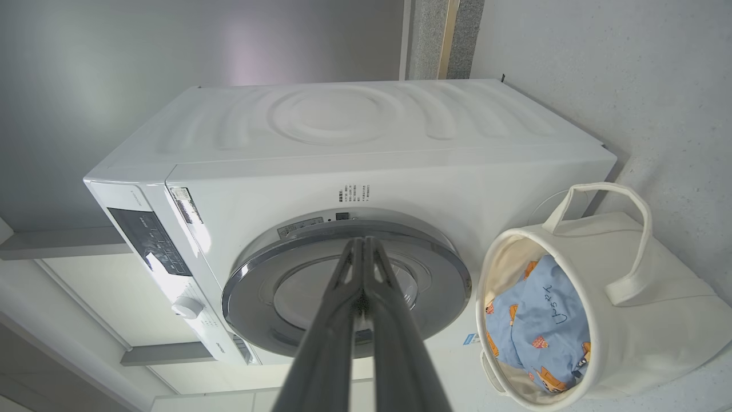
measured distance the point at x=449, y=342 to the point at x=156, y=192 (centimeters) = 77.1
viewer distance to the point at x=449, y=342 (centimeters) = 77.9
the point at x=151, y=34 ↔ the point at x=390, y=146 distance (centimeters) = 115.0
